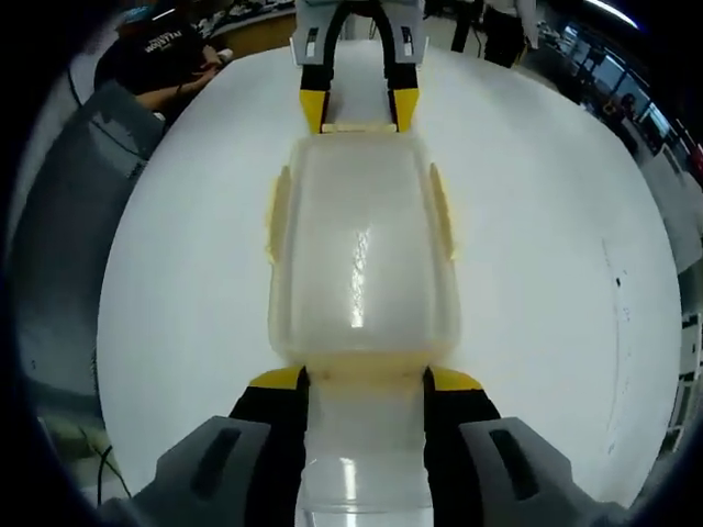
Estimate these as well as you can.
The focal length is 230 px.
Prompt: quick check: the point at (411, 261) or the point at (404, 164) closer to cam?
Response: The point at (411, 261).

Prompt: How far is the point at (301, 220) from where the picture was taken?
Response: About 145mm.

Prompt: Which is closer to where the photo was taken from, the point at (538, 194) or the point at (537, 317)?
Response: The point at (537, 317).

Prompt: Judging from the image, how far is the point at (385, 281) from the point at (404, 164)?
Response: About 94mm.

